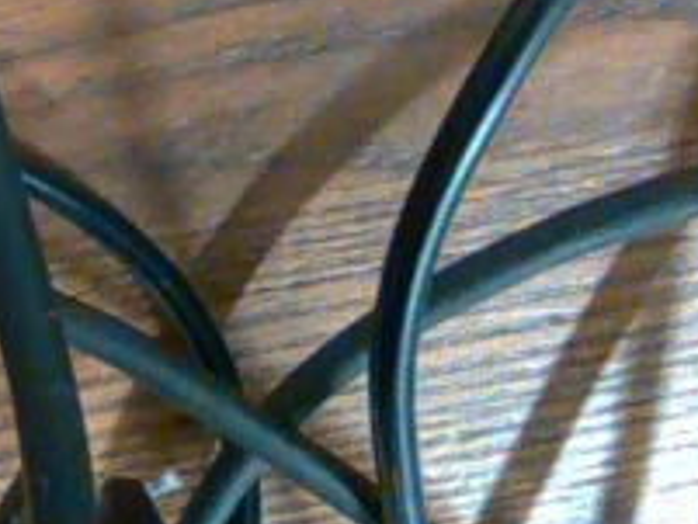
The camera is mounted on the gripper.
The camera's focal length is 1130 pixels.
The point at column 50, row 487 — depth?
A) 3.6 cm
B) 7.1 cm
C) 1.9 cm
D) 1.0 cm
B)
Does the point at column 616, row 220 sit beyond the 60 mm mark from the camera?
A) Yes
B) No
A)
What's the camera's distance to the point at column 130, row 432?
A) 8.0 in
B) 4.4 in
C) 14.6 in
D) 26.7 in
B)
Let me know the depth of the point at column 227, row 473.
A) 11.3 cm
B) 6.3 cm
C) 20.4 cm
A)
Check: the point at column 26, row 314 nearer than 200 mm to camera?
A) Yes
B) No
A)
